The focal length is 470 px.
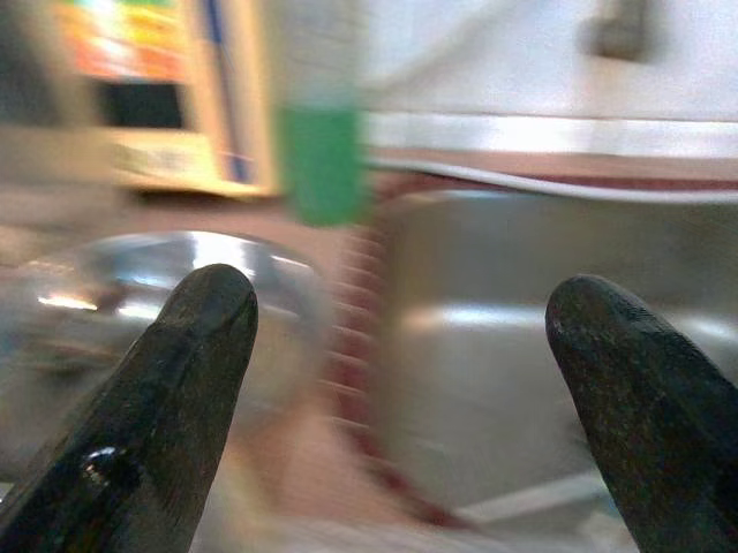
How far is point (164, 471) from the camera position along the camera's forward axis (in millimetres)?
62

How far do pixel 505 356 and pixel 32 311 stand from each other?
364 millimetres

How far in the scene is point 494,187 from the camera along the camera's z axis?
40.9 centimetres

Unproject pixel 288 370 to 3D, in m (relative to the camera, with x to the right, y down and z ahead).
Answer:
(-0.037, 0.043, 0.209)

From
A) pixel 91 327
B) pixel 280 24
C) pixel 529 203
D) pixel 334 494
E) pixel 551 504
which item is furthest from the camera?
pixel 529 203

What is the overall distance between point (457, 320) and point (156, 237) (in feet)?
0.964

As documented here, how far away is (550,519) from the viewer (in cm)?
31.3

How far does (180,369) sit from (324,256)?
0.230m

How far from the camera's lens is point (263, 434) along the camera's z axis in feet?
0.590

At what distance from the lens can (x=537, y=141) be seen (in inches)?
18.25

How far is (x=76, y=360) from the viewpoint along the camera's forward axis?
0.678ft

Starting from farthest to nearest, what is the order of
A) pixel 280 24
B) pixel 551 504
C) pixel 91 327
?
pixel 551 504 > pixel 280 24 > pixel 91 327

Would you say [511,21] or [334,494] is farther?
[511,21]

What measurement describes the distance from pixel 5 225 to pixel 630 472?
33.6 cm

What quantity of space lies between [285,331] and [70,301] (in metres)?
0.108

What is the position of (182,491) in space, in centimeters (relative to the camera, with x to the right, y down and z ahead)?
(-2.8, 3.2, 6.8)

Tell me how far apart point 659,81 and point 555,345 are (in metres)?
0.447

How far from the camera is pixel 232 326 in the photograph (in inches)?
3.35

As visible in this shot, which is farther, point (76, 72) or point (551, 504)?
point (551, 504)

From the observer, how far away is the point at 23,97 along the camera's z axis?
25.9 cm

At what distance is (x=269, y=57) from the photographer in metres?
0.276

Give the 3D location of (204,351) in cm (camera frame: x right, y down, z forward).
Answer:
(-2.7, 1.2, 7.4)

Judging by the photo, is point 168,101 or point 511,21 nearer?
point 168,101
